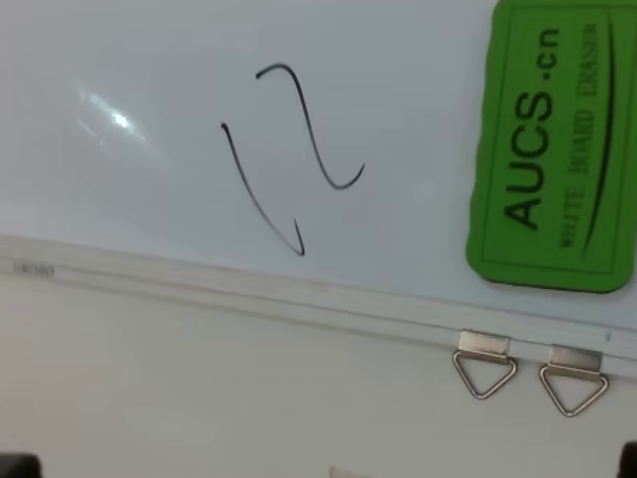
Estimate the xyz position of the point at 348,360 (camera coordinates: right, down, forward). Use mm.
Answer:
(13, 51, 357)

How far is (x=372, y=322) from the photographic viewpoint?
1.162 ft

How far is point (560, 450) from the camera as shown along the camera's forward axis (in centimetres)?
33.4

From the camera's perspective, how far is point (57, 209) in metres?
0.398

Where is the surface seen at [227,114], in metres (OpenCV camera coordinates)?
(-0.040, -0.055, 0.383)

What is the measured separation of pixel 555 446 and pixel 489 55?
0.509 feet

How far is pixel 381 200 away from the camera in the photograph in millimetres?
360

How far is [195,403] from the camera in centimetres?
37.5

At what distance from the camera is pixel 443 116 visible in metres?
0.358

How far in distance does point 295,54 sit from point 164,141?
0.071 metres

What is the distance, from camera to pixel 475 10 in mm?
361

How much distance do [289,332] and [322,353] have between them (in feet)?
0.055

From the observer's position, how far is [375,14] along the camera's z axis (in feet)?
1.219

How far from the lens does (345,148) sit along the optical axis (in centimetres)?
36.6

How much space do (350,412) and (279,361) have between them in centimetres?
3.7

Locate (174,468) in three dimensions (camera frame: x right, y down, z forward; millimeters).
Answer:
(-64, 101, 375)

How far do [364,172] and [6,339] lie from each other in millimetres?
185

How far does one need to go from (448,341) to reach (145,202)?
14.9 centimetres
